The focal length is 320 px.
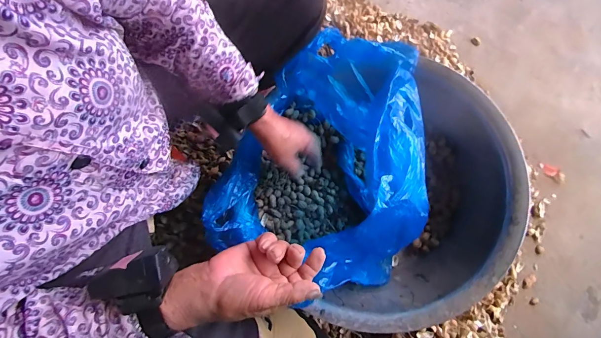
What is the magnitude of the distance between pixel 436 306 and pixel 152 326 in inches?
14.55

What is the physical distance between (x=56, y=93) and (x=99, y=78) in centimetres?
4.0

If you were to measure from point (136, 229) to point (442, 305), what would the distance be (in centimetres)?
43.1

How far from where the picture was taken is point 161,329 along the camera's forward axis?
29.1 cm

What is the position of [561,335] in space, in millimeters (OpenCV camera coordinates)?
(561, 358, 688)

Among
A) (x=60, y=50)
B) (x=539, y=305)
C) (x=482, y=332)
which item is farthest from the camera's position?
(x=539, y=305)

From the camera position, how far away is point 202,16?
348 millimetres

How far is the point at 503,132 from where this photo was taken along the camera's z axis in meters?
0.492

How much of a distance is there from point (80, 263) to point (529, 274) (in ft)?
2.764

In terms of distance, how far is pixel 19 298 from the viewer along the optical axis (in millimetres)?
274

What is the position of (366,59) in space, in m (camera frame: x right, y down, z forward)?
(0.103, -0.170, 0.496)

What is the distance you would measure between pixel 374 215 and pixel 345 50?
0.855ft

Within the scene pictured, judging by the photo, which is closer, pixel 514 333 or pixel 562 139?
pixel 514 333

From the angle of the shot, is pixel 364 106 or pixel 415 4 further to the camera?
pixel 415 4

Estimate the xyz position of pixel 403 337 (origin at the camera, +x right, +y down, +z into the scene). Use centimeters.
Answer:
(18.5, 30.4, 57.4)

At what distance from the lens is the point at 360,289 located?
21.81 inches

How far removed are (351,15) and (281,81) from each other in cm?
41.0

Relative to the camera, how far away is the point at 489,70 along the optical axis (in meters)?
0.837

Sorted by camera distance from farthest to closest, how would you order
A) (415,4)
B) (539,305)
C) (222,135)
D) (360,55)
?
(415,4)
(539,305)
(360,55)
(222,135)

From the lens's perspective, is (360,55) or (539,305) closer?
(360,55)

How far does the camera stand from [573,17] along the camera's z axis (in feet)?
2.829

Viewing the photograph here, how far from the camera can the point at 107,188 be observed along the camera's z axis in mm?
309

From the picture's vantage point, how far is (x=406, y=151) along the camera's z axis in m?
0.412
